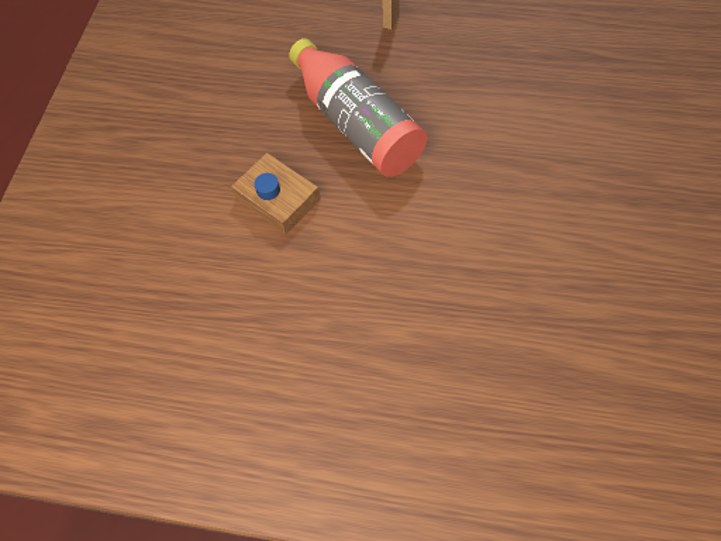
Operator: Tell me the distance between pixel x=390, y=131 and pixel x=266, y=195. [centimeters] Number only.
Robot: 13.5
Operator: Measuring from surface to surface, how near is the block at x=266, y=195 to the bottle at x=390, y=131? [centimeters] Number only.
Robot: 5.8
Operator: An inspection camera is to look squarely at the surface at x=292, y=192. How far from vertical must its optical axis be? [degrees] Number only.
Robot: 0
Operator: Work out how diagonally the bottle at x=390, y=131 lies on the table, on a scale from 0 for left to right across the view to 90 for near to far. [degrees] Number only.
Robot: 53
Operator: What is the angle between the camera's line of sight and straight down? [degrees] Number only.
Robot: 27
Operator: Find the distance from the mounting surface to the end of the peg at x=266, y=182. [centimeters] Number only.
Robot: 1.3
